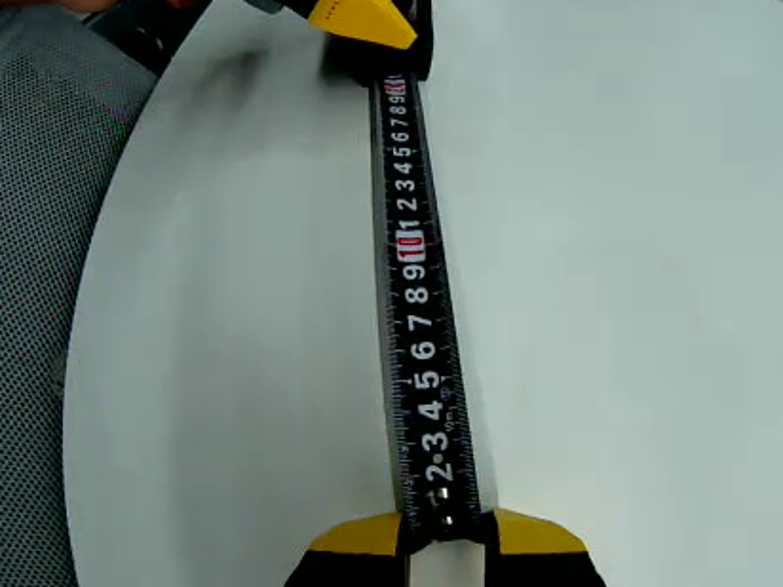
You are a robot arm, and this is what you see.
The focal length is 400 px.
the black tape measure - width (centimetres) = 2.1
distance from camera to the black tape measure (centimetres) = 11.5
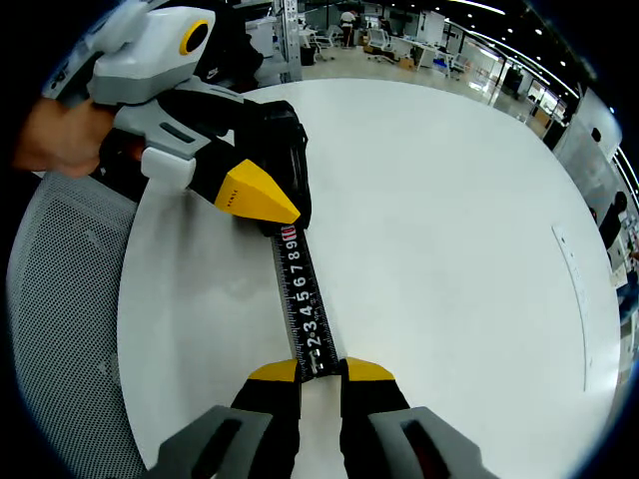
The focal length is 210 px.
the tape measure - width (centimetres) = 2.3
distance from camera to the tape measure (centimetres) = 11.2
